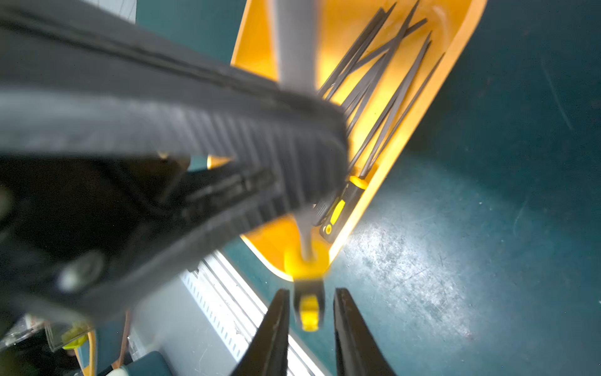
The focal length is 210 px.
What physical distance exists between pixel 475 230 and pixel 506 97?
8.9cm

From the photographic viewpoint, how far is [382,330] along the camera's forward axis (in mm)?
198

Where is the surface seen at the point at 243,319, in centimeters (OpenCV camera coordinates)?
(-8.3, 17.9, 30.3)

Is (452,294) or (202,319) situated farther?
(202,319)

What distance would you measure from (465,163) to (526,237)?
0.059m

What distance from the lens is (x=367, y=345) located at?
0.059 metres

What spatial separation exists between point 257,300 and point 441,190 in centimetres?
25.0

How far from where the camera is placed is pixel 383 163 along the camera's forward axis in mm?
127

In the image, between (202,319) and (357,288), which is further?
(202,319)

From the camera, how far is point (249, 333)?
296mm

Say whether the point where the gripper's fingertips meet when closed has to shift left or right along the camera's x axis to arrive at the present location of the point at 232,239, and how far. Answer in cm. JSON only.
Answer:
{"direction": "left", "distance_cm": 2.0}

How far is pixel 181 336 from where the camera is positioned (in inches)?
16.02

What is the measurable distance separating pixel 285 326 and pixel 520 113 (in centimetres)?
19.2

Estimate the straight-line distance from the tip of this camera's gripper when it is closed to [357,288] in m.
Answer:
0.134

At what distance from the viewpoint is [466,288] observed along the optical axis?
0.162 metres

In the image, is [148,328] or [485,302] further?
[148,328]

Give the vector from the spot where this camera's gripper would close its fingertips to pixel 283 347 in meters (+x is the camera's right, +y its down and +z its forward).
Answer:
(-0.008, 0.010, -0.010)

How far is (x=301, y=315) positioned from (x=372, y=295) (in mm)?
139

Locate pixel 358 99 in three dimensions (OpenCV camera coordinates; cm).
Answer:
(5.4, -7.6, 19.8)

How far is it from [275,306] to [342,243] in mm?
75

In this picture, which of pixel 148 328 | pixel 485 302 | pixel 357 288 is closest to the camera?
pixel 485 302

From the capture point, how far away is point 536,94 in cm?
13.6

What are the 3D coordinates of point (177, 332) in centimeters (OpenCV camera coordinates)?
(-24.5, 26.9, 41.6)

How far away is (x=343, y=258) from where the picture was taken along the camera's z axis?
0.215 metres

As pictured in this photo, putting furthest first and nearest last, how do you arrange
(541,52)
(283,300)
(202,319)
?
(202,319) > (541,52) > (283,300)

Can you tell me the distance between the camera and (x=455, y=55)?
0.101m

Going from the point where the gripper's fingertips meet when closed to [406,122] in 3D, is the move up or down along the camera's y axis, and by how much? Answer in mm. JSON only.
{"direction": "up", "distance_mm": 84}
